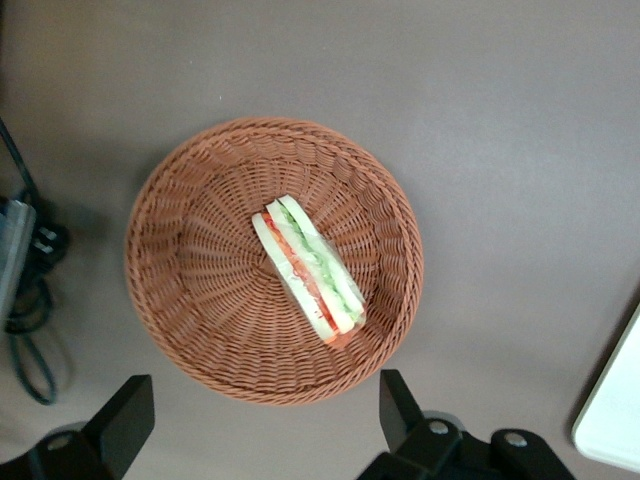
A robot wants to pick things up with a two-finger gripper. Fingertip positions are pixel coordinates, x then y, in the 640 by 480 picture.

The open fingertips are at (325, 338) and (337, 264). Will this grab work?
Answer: No

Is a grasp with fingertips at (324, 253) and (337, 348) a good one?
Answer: No

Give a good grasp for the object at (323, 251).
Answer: [[292, 310], [371, 293]]

